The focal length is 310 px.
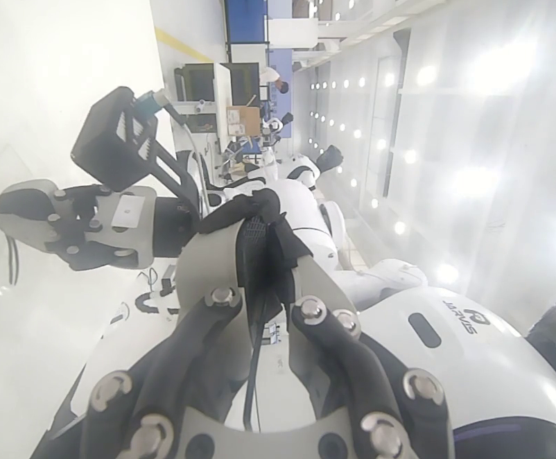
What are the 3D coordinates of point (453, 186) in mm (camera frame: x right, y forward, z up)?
(2782, 4922, 682)

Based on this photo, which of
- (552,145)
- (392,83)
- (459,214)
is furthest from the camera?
(392,83)

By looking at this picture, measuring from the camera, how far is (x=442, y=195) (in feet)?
16.770

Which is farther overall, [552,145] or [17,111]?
[552,145]

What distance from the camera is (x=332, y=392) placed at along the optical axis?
78mm

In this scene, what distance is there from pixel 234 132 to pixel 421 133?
4387mm

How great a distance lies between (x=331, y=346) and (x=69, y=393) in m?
0.434

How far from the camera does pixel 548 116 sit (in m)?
3.708

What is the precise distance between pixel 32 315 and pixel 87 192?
0.162 m

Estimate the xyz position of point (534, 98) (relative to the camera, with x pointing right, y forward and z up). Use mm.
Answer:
(3157, 3835, 1612)

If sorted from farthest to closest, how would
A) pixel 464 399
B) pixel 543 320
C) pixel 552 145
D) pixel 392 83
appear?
pixel 392 83
pixel 552 145
pixel 543 320
pixel 464 399

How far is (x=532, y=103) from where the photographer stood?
3863 millimetres

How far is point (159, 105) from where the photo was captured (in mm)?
205

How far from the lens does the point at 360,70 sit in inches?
251.28

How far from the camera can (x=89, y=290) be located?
421mm

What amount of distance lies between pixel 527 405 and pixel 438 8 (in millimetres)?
6429

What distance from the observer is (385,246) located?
20.085ft

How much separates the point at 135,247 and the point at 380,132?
6835mm

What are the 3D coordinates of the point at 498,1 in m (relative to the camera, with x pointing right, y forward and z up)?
(2.931, 4.152, 3.030)

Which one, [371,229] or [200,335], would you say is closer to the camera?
[200,335]

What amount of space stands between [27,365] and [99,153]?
0.269 metres

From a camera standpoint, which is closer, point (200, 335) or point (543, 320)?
point (200, 335)

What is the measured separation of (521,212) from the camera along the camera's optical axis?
4.004 meters
